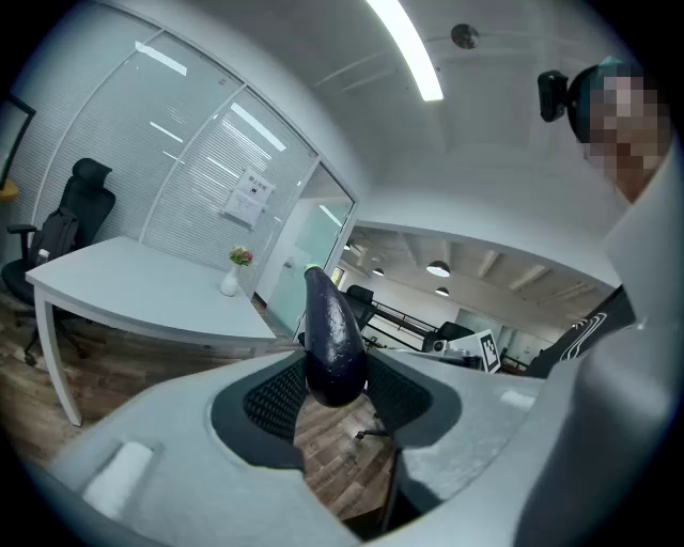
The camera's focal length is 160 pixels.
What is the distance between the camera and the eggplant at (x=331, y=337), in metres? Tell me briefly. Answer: It's 0.11 meters away.
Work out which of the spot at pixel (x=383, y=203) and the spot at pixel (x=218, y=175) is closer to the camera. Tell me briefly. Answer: The spot at pixel (x=218, y=175) is nearer.
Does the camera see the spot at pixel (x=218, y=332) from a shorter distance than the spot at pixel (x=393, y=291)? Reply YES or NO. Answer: YES.
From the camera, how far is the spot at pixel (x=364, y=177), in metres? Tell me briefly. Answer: It's about 2.41 meters away.
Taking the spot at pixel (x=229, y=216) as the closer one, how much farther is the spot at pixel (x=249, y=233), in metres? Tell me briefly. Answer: The spot at pixel (x=249, y=233) is 0.19 meters farther back.
